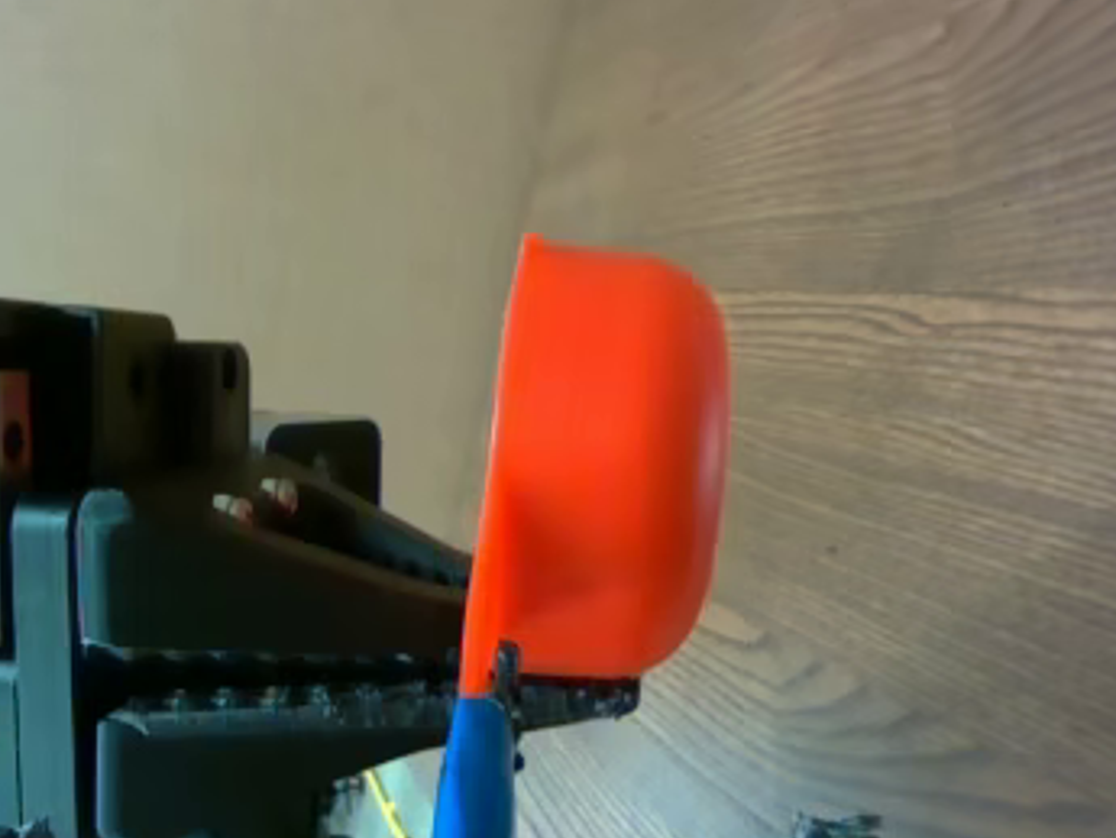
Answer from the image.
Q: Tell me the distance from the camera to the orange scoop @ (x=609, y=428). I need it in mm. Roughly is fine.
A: 126
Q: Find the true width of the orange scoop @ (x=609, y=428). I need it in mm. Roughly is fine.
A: 30
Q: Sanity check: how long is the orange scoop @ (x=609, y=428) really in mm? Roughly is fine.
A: 54
